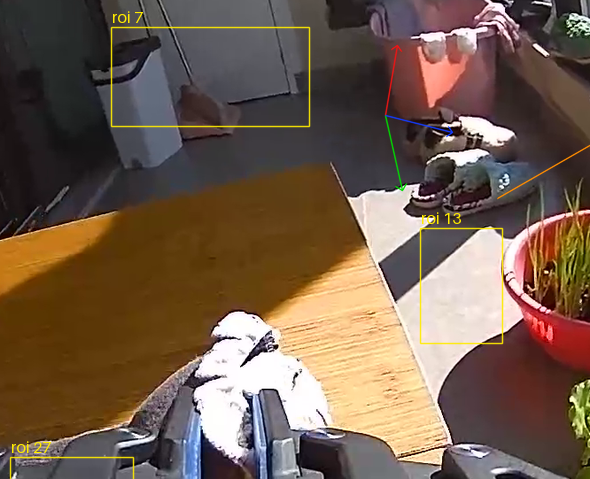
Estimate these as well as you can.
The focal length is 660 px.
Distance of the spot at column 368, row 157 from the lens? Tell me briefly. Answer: Its depth is about 1.80 m.
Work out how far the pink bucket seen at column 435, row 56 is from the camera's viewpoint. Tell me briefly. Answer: Close to 1.75 m.
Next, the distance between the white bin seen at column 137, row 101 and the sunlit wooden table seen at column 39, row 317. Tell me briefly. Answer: ~1.72 m
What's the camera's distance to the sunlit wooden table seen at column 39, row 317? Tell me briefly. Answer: It's 0.34 m away.
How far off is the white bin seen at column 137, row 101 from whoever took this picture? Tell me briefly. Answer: Maybe 1.96 m.
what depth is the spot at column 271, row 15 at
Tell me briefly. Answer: Approximately 2.34 m.
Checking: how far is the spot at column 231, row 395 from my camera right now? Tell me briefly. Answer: It's about 0.12 m away.
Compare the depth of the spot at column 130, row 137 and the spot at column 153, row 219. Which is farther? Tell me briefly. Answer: The spot at column 130, row 137, by depth.
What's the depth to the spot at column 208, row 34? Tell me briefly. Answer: The depth is 2.34 m.
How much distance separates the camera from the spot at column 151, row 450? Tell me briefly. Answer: The spot at column 151, row 450 sits about 0.10 m away.
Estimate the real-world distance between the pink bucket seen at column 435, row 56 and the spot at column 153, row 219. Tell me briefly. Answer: Around 1.49 m.
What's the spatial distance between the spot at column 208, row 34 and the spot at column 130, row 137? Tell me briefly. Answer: Straight line: 0.58 m.
